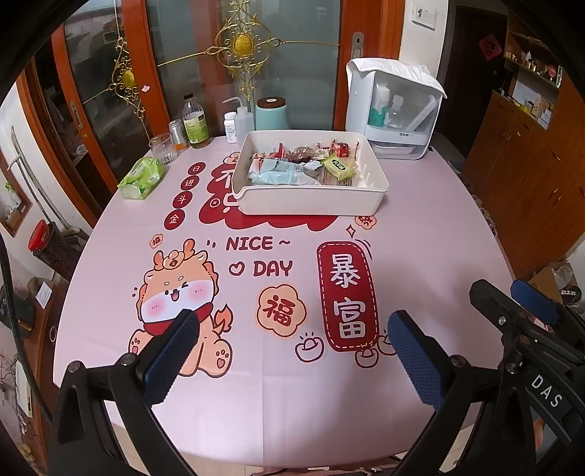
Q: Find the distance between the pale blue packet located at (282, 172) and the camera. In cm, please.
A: 40 centimetres.
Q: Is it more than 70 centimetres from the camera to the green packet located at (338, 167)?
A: No.
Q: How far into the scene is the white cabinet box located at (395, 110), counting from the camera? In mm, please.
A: 487 millimetres.
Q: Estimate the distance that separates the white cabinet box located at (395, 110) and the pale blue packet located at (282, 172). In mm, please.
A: 399 millimetres.
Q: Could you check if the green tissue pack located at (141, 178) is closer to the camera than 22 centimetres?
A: No.
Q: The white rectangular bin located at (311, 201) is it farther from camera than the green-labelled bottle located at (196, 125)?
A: No.
